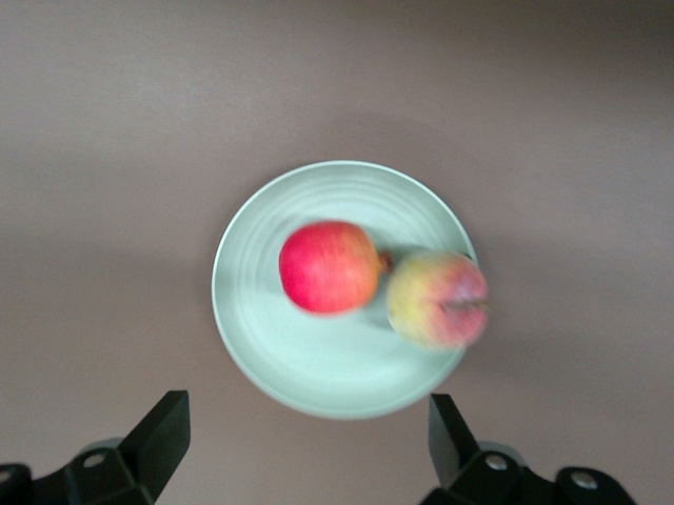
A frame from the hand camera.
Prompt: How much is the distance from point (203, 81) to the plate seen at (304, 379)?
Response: approx. 0.276 meters

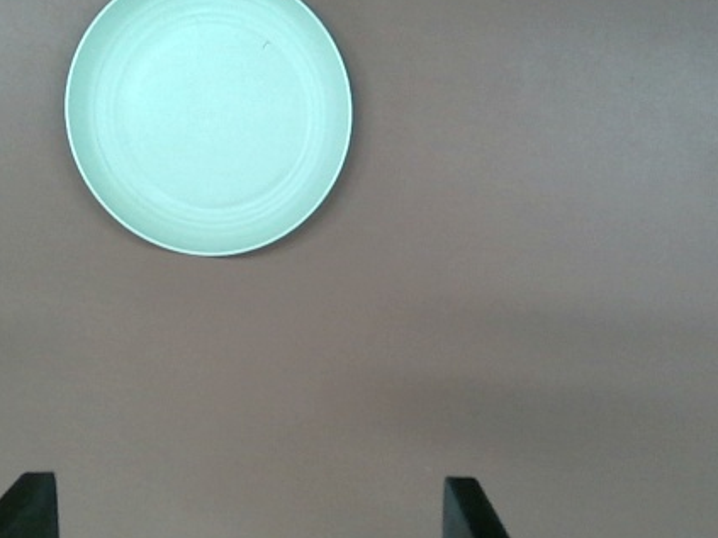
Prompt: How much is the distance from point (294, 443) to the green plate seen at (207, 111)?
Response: approx. 0.302 meters

